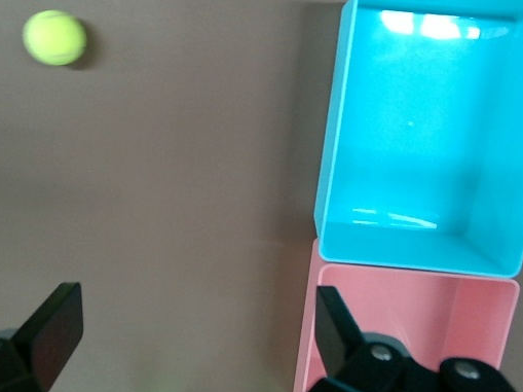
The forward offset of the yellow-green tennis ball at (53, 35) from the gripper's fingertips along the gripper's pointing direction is 34.2 cm.
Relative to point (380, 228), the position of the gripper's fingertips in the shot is lower.
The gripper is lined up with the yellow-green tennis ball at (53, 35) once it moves 19.9 cm left and 16.1 cm up.
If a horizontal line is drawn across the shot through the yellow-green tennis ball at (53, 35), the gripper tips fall below it.
